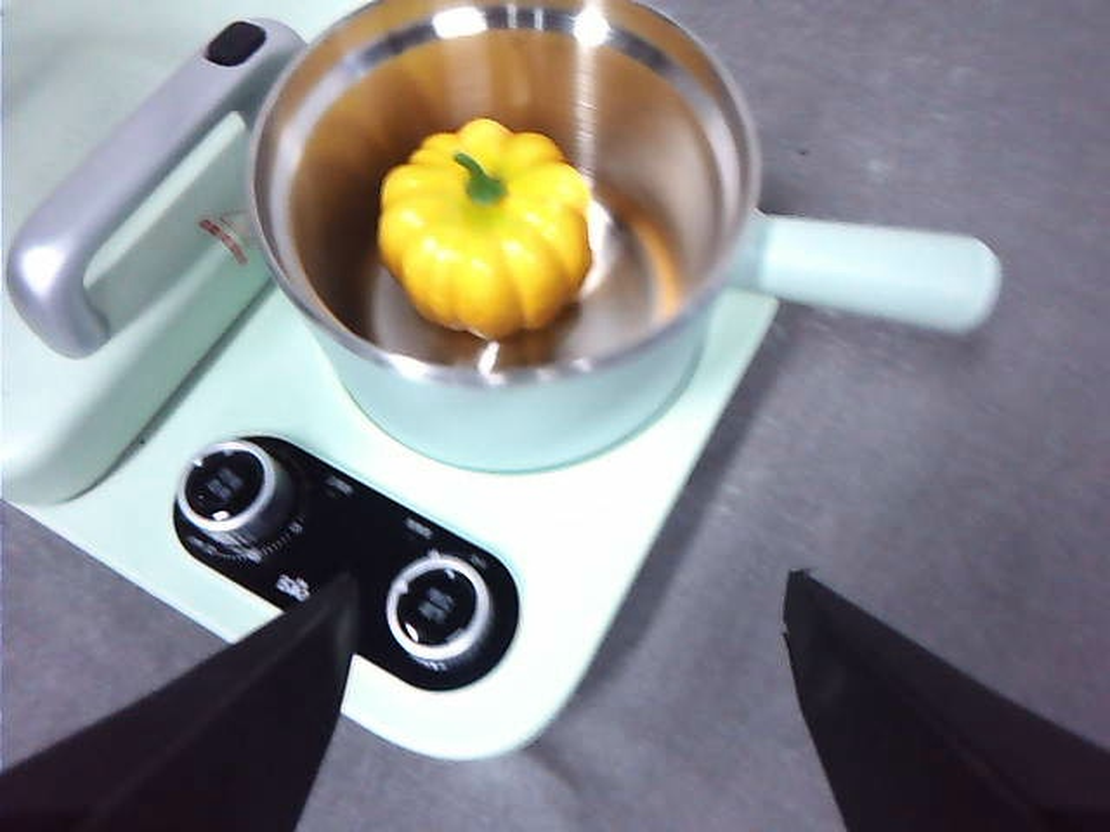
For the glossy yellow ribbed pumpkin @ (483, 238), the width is 75 millimetres.
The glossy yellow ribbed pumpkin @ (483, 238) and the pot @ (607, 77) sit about 73 millimetres from each other.
